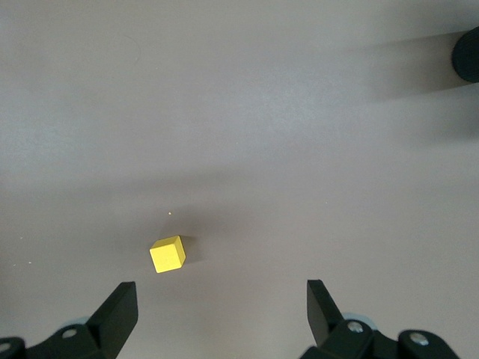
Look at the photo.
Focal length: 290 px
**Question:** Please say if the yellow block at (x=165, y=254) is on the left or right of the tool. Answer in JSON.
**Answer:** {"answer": "left"}

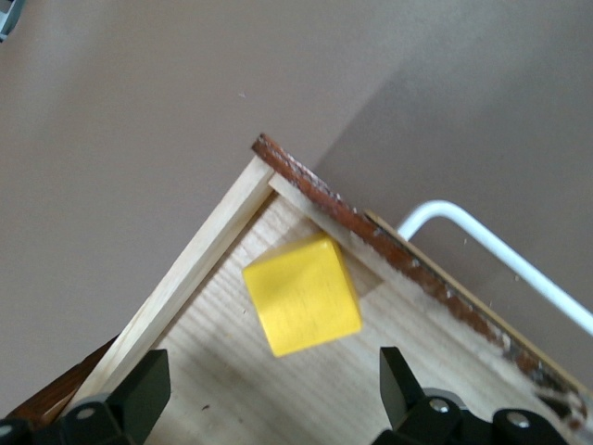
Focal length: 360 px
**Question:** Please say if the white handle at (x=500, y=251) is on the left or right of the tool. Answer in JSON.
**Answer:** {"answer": "right"}

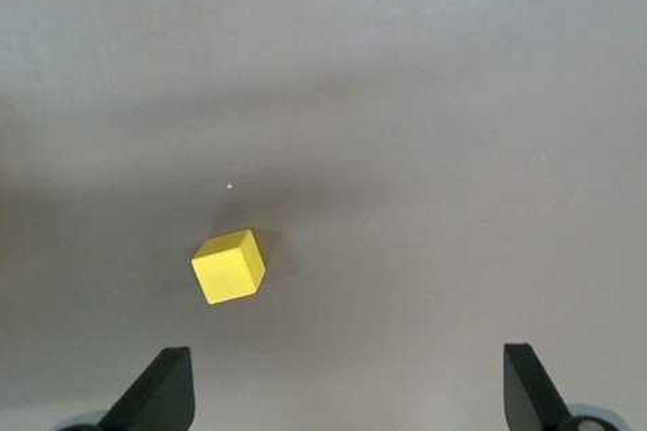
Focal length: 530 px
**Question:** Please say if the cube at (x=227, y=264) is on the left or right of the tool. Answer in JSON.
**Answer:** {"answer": "left"}

